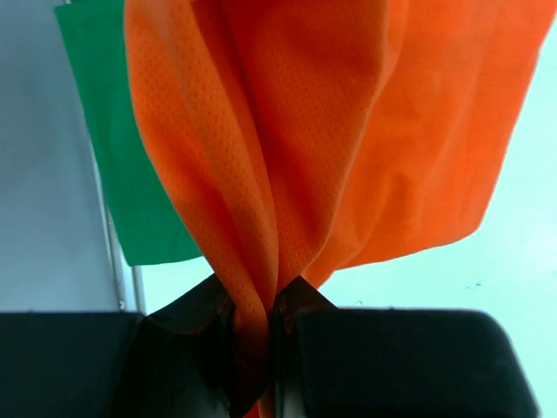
The estimated depth of the point at 147,374 from the camera is 0.04 metres.
The direct distance between the point at 39,306 and the point at 144,179 works out to 0.13 metres.
The point at 402,233 appears at a camera distance of 0.22 metres.
From the viewpoint of this photo, the point at 413,56 is 0.17 metres away.
The point at 473,105 is at a depth of 0.20 metres.
Measured from the camera, the point at 265,95 is 0.09 metres away.
The distance from the camera to the point at 144,179 comes out to 0.25 metres.
